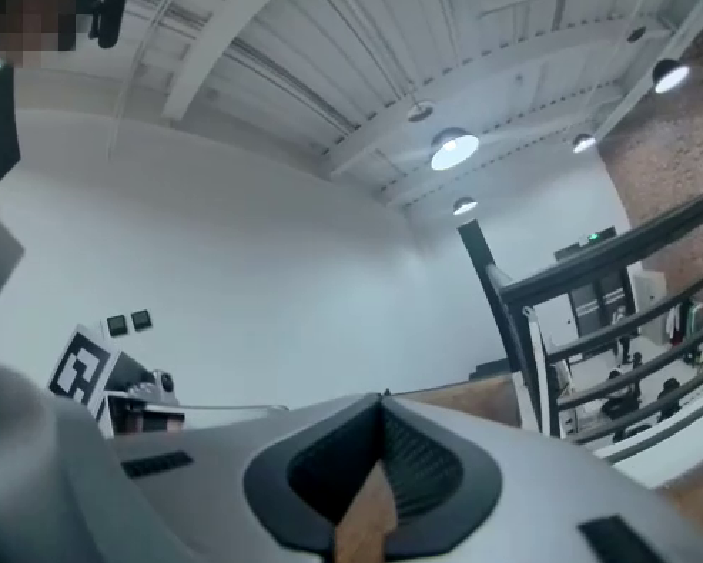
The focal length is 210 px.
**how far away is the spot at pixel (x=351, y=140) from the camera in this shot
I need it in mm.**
2450 mm

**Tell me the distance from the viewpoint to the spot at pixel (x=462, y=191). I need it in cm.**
508.5 cm

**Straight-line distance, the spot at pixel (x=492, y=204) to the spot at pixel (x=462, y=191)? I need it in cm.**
88.2 cm

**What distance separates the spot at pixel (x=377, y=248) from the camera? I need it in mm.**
3443 mm

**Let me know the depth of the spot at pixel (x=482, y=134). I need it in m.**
3.216 m

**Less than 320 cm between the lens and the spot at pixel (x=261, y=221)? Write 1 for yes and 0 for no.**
1

